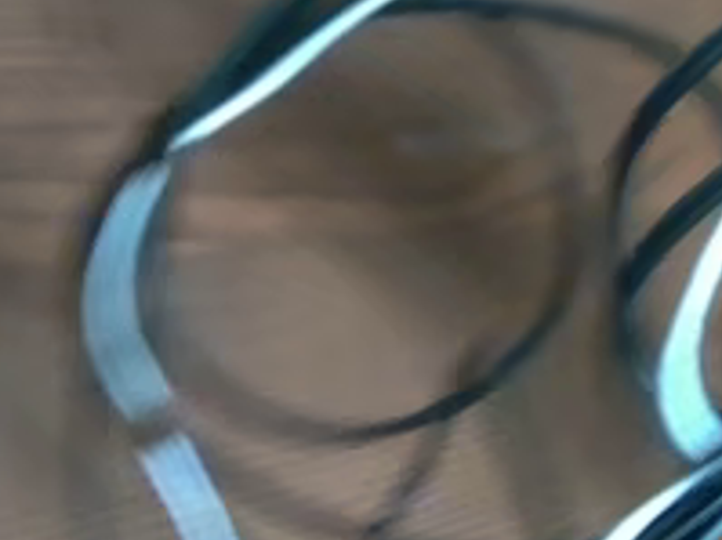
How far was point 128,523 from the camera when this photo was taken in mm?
427

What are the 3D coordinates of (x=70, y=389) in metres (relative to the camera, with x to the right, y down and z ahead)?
(-0.097, 0.041, 0.433)

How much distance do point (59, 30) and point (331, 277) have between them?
0.468 feet

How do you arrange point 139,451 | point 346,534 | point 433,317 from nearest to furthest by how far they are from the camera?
point 139,451
point 346,534
point 433,317

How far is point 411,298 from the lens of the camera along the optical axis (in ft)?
1.722

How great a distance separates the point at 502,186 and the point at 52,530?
0.880 feet

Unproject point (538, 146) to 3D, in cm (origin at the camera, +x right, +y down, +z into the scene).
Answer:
(9.2, -6.4, 60.1)

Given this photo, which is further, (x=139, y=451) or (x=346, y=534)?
(x=346, y=534)

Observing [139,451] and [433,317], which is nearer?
[139,451]

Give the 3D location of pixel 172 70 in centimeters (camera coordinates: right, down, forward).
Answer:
(-7.4, -8.1, 49.8)

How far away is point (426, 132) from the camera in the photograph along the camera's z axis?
563 mm

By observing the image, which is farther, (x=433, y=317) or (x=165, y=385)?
(x=433, y=317)

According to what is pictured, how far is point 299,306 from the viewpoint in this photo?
492 millimetres

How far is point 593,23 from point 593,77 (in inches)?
1.48

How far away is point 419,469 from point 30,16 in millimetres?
234

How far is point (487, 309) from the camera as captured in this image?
546 mm

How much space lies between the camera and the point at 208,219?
1.590ft

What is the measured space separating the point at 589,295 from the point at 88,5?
268mm

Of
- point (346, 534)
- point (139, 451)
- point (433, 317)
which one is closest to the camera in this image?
point (139, 451)

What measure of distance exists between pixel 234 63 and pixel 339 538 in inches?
7.93

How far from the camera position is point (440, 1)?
0.596 m

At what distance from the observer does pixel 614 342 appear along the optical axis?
581 millimetres

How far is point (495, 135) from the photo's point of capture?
58.8 centimetres
